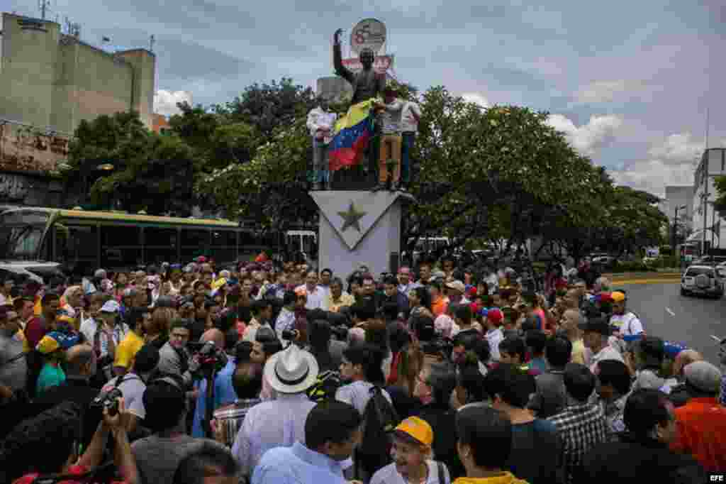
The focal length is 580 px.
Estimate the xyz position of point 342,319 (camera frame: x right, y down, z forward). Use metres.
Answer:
(-0.25, 0.94, 6.98)

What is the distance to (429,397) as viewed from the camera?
4.08 metres

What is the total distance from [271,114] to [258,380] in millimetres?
36052

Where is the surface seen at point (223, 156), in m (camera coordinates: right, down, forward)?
(-7.97, -4.89, 32.91)

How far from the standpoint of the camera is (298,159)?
762 inches

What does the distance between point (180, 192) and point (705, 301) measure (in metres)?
26.6

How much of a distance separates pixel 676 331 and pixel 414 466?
17.4 metres

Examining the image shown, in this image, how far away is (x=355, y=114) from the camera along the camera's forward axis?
45.8ft

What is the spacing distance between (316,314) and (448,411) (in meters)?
3.08

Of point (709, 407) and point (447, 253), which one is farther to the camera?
point (447, 253)

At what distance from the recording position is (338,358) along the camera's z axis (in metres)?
5.63

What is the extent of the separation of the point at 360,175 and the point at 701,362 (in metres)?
11.0

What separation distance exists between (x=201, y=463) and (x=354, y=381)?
1910 millimetres

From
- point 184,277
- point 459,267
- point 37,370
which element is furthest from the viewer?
point 459,267

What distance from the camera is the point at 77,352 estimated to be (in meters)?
4.45

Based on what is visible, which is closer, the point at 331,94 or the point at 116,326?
the point at 116,326

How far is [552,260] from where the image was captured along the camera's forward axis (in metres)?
26.0

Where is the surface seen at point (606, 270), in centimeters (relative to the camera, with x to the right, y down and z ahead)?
(1910, 225, 4509)

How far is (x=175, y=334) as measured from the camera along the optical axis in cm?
551

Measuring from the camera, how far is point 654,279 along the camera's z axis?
4147 centimetres

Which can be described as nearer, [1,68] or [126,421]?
[126,421]

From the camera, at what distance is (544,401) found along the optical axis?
4379 mm

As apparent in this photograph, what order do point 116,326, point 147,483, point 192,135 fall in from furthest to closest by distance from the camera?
point 192,135 → point 116,326 → point 147,483
